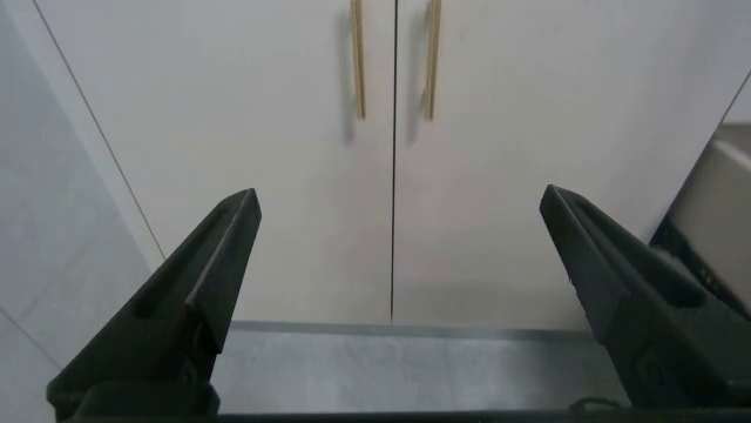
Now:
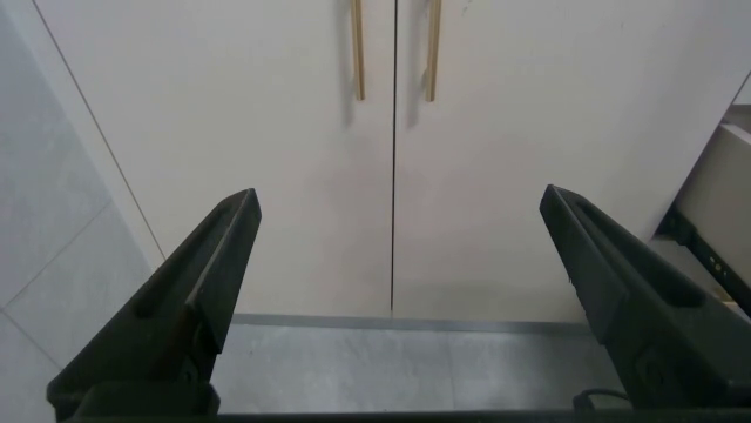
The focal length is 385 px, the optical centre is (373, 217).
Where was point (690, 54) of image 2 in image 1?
[681, 75]
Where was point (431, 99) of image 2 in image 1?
[430, 118]
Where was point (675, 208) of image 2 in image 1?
[668, 219]
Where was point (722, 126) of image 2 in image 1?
[713, 142]
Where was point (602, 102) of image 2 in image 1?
[596, 120]
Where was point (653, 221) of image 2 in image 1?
[647, 233]
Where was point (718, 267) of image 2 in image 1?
[709, 279]
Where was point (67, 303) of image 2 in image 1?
[75, 313]
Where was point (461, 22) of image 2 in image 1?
[459, 44]
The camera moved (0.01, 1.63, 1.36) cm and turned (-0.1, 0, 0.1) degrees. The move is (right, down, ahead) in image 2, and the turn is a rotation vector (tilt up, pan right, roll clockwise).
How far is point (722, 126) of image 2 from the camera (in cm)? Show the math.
Same point in image 1: (713, 142)
Lens distortion: small
Without the rotation = (713, 142) rotated by (0.1, 0, -0.1) degrees = (713, 141)
Parallax in y = 141 − 126 = 15 px
Pixels from centre = 141 − 217 = -76 px
Depth = (focal length × move down − pixels from centre × move ahead) ÷ parallax = (385 × 1.63 − (-76) × 1.36) ÷ 15 = (627.55 − (-103.36)) ÷ 15 = 730.91 ÷ 15 = 48.7 cm
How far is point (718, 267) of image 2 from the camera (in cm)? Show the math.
Same point in image 1: (709, 279)
Lens distortion: small
Without the rotation = (709, 279) rotated by (0.1, 0, -0.1) degrees = (709, 278)
Parallax in y = 278 − 267 = 11 px
Pixels from centre = 278 − 217 = 61 px
Depth = (focal length × move down − pixels from centre × move ahead) ÷ parallax = (385 × 1.63 − 61 × 1.36) ÷ 11 = (627.55 − 82.96) ÷ 11 = 544.59 ÷ 11 = 49.5 cm
